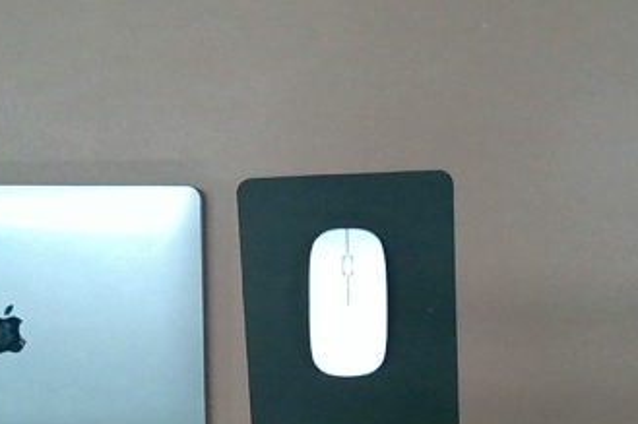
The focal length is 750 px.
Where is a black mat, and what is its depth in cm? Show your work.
Position in the image: (350, 405)
Endpoints: (244, 312), (454, 302)
Size in pixels = sqrt((454 - 244)^2 + (312 - 302)^2) = 210 px
True size ≈ 16.2 cm
Depth = focal length * true size / size in pixels = 750 * 16.2 / 210 = 57.9 cm
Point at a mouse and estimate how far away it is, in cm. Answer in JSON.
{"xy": [350, 301], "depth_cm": 56.4}
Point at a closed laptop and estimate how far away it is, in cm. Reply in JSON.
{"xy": [92, 372], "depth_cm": 57.9}
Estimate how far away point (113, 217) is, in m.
0.563
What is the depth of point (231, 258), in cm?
57.7
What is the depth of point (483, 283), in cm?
58.5
